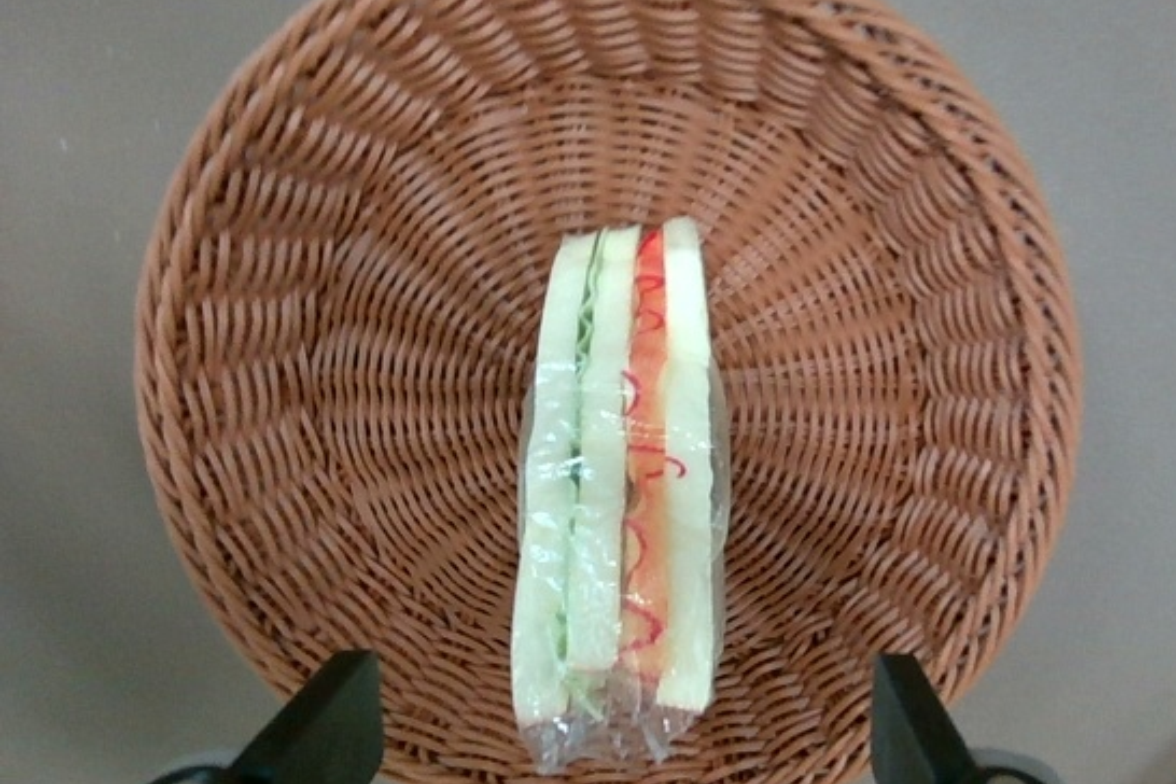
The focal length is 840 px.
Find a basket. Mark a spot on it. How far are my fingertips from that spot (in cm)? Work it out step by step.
Where the fingertips would meet: pixel (633, 666), depth ~ 16.3 cm
Basket: pixel (533, 76), depth ~ 27.7 cm
Forward = object depth - fingertip depth = 27.7 - 16.3 = 11.4 cm
Right of the fingertips ~ -4.2 cm
Down from the fingertips ~ -16.0 cm
Distance = sqrt(forward**2 + right**2 + down**2) = sqrt(11.4**2 + (-4.2)**2 + (-16.0)**2) = 20.1 cm
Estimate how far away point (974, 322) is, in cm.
26.3
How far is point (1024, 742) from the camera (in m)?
0.331
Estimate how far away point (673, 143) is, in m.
0.281
